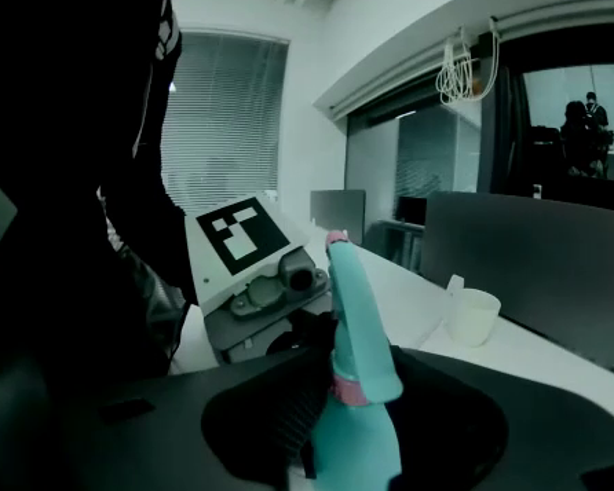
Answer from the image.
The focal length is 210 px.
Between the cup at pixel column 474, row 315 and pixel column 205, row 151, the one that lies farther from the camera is pixel column 205, row 151.
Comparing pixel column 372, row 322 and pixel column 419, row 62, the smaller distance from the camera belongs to pixel column 372, row 322.
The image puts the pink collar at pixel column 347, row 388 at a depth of 9 cm.
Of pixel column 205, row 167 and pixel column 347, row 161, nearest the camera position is pixel column 205, row 167.
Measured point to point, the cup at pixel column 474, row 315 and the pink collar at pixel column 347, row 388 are 26 cm apart.
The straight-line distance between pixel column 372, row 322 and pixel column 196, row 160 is 186 cm.
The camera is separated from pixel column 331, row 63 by 127 cm.
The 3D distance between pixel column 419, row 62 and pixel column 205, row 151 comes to 156 cm.
